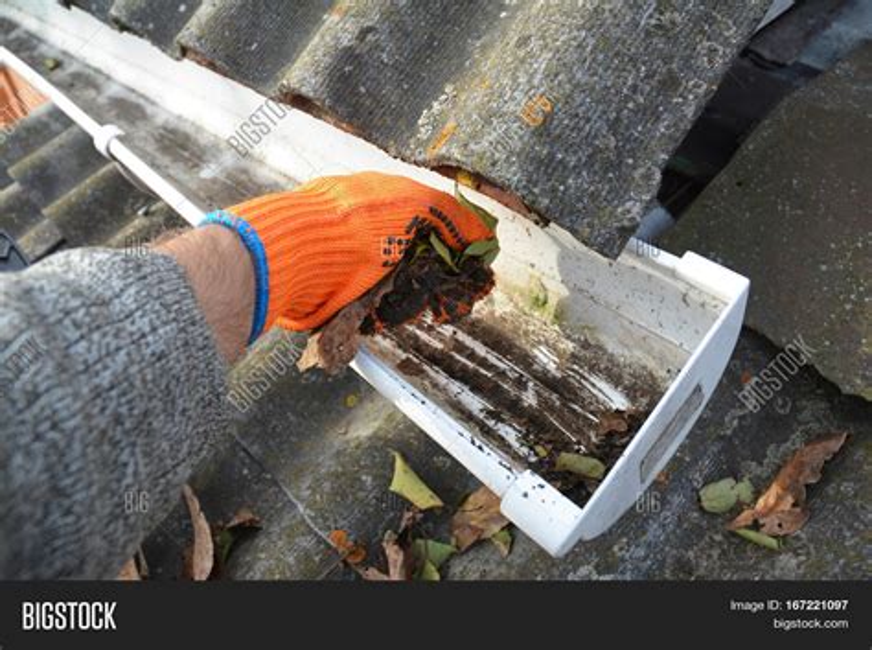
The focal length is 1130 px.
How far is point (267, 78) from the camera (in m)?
0.89
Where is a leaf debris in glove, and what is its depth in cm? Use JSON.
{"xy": [407, 299], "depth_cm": 84.6}
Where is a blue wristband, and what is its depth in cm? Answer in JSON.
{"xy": [256, 260], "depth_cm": 75.3}
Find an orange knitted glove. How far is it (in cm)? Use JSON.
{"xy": [339, 242], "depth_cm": 79.6}
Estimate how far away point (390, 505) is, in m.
0.81
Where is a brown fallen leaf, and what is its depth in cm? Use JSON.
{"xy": [790, 490], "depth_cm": 73.8}
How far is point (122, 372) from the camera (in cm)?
58.3
